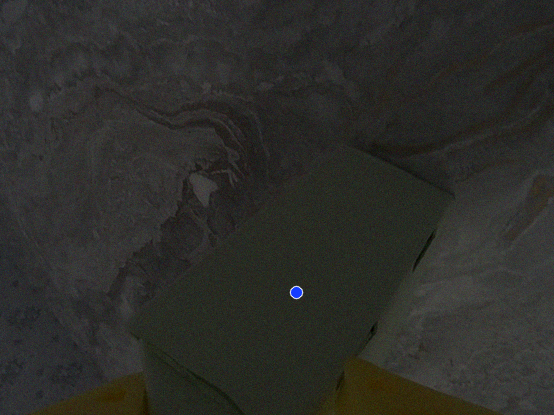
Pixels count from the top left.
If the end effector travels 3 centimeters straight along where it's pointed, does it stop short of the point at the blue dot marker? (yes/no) No.
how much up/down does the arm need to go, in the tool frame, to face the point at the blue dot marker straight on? Up: 1.4 centimeters.
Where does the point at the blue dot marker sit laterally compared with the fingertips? Right: 1.2 centimeters.
